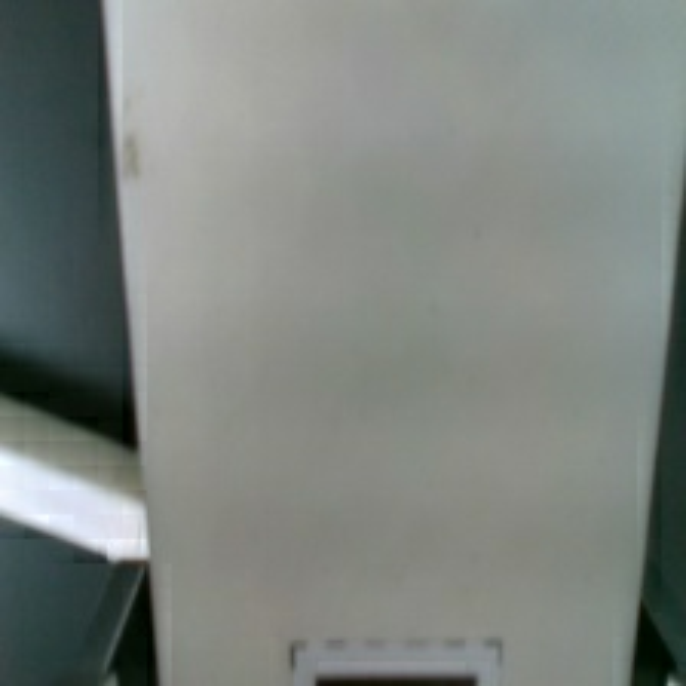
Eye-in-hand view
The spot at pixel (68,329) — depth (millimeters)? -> 256 mm
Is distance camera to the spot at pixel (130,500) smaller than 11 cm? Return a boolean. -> False
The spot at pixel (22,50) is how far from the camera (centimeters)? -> 23.6 cm
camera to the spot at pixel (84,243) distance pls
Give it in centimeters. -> 25.1 cm
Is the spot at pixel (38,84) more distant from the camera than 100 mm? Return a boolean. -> True
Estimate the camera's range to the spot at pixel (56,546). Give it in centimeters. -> 27.5 cm
